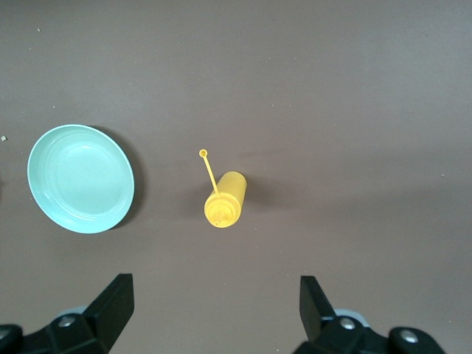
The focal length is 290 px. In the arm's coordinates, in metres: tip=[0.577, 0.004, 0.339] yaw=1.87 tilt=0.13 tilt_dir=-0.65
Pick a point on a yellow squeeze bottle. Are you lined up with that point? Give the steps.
Yellow squeeze bottle: at (223, 206)
Spot straight below the gripper: (249, 175)
Error right in the image ≈ -0.025 m
Error up in the image ≈ -0.013 m
Image right, in the arm's axes = (cos(yaw), sin(yaw)) = (cos(1.87), sin(1.87)) = (-0.295, 0.956)
Image up, in the arm's axes = (-sin(yaw), cos(yaw)) = (-0.956, -0.295)
Move = error right × image right + error up × image up = -0.025 × (-0.295, 0.956) + (-0.013) × (-0.956, -0.295) = (0.020, -0.020) m
New position = tip + move = (0.577, 0.004) + (0.020, -0.020) = (0.597, -0.016) m
Distance to move = √(0.020² + (-0.020)²) = 0.028 m
Lined up (within 0.02 m)? 0.028 ≥ 0.02, so no
